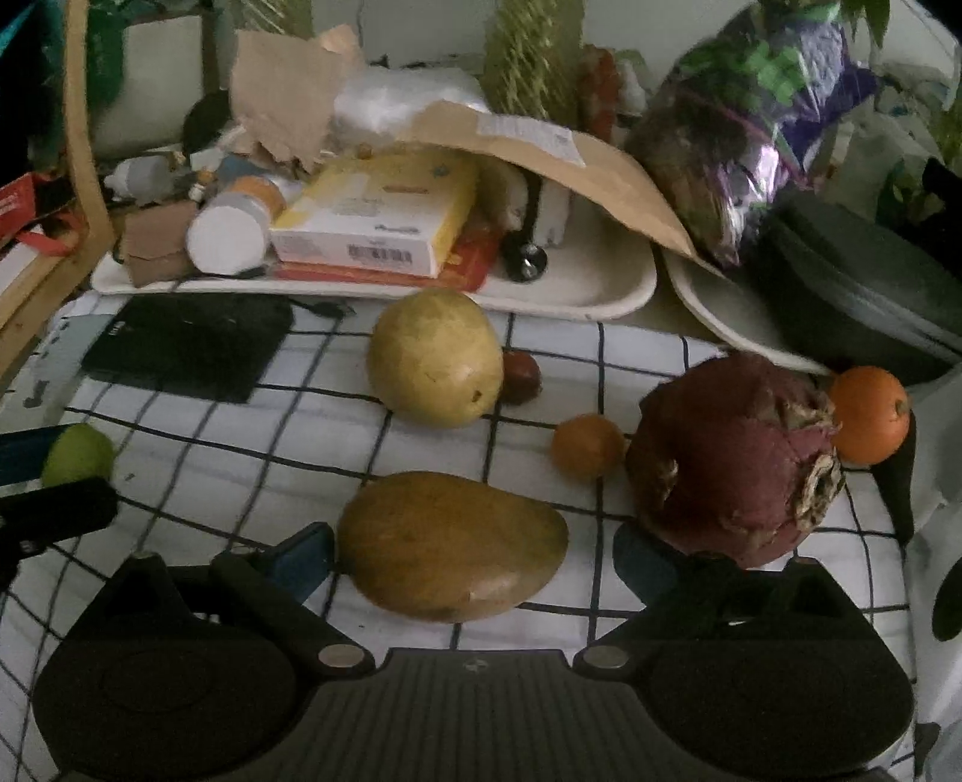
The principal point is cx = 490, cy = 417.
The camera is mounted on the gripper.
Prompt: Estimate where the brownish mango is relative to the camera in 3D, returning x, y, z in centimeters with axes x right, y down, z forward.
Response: (-0.7, 3.5, 12.2)

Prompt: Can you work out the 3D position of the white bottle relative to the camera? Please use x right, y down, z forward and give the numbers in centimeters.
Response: (-14.2, -10.8, 21.8)

